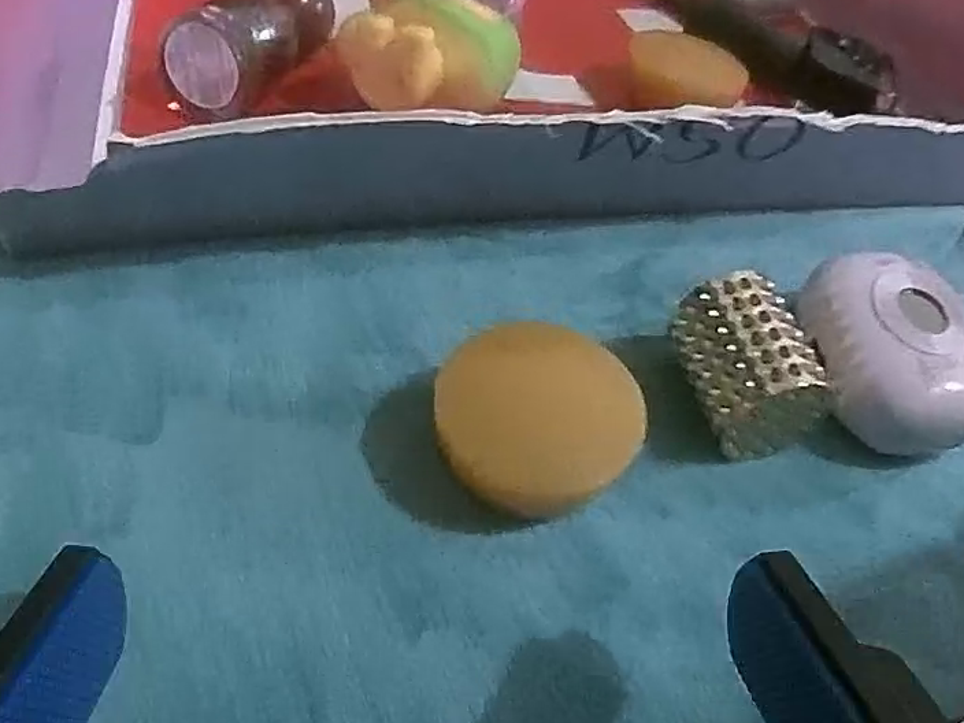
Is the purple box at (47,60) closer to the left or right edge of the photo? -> left
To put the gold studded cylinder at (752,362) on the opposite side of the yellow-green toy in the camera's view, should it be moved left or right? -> left
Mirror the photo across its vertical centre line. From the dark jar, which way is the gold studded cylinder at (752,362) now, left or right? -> left
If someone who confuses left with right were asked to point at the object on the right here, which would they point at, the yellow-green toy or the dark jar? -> the dark jar
